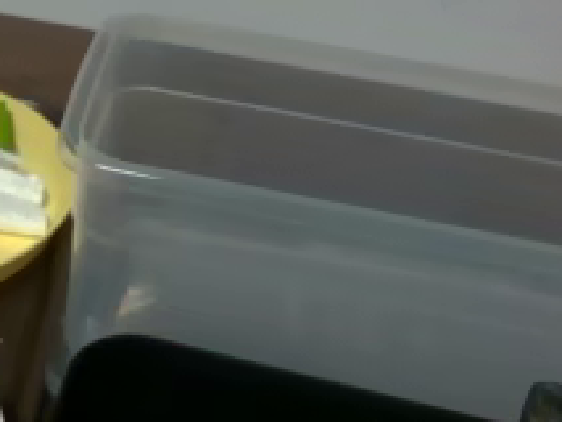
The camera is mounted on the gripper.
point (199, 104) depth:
388 mm
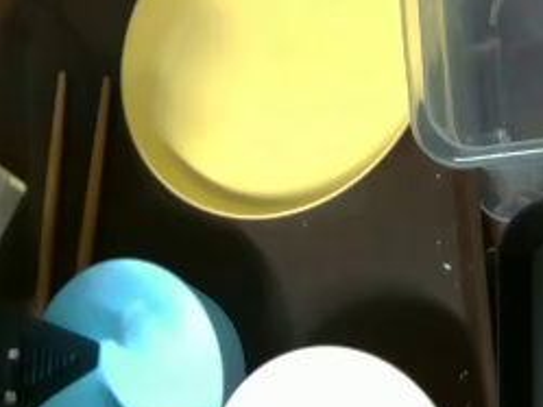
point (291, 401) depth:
344 mm
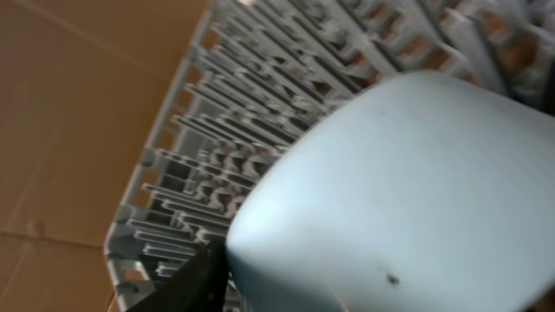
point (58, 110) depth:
511 mm
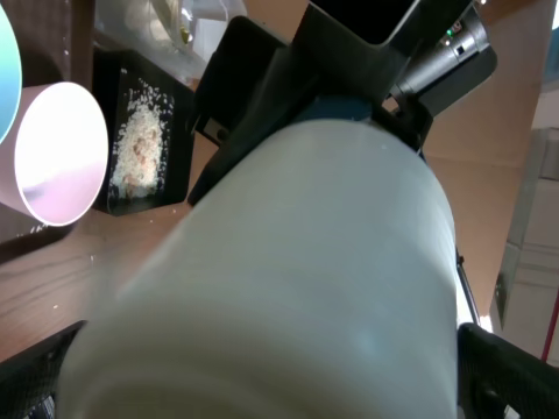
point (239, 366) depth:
54 mm
